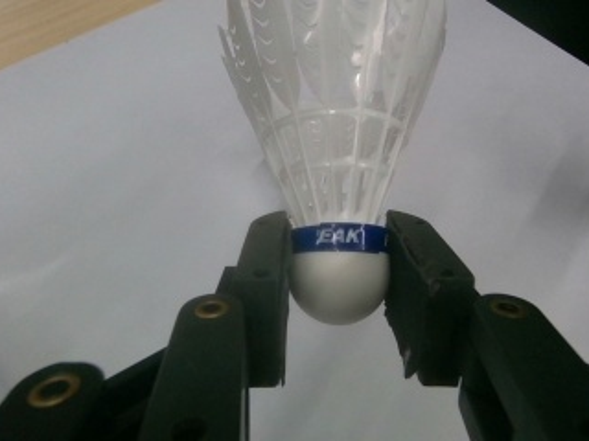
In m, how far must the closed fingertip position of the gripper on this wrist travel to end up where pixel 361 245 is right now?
0.03

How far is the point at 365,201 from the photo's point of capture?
0.259 ft

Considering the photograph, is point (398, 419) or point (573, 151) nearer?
point (398, 419)

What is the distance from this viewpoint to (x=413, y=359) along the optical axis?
0.260 ft

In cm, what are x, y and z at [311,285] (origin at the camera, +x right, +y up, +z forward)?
(0.4, -1.4, 8.5)

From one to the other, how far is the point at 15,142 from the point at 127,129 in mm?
73

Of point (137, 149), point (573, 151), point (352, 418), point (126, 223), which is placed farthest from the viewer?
point (573, 151)

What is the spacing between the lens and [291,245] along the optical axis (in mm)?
89

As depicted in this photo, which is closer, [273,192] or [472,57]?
[273,192]

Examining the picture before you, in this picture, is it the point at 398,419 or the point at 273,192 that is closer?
the point at 398,419

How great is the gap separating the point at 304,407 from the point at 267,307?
0.18 metres

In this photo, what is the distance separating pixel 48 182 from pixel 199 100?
0.13 meters

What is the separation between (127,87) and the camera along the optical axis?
31.2cm

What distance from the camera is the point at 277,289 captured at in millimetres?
73

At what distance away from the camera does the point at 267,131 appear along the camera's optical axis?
0.262 feet

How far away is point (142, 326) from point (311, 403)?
0.11 meters

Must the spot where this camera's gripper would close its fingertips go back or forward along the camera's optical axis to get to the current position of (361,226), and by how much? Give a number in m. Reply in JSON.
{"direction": "back", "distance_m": 0.031}

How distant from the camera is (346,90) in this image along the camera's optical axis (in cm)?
7.3

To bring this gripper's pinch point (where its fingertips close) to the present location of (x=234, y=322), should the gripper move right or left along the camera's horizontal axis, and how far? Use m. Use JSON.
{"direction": "left", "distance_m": 0.021}

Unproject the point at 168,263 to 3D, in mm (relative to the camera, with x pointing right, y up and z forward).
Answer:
(-80, -28, 254)

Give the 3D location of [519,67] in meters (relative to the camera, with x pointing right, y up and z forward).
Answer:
(0.239, 0.163, 0.417)

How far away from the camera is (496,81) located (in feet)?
1.31

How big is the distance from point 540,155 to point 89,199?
0.38 meters

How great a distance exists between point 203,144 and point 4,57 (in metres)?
0.19

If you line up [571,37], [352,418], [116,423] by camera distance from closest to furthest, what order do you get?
[116,423] < [352,418] < [571,37]

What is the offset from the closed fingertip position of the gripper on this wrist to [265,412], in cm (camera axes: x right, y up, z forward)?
(-2.8, -10.2, 11.2)

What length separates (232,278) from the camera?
0.251ft
